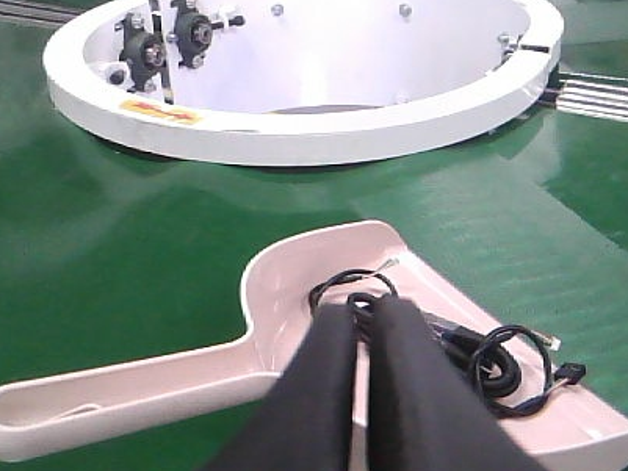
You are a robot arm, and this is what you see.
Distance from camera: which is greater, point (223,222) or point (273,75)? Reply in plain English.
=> Of point (223,222) and point (273,75), the more remote from the camera is point (273,75).
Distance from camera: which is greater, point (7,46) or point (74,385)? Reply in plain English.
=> Of point (7,46) and point (74,385), the more remote from the camera is point (7,46).
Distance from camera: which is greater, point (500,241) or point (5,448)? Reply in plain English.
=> Of point (500,241) and point (5,448), the more remote from the camera is point (500,241).
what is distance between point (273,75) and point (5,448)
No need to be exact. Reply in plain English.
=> The real-world distance between point (273,75) and point (5,448) is approximately 95 cm.
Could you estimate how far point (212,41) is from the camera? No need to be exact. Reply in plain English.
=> Point (212,41) appears at a camera distance of 112 cm.
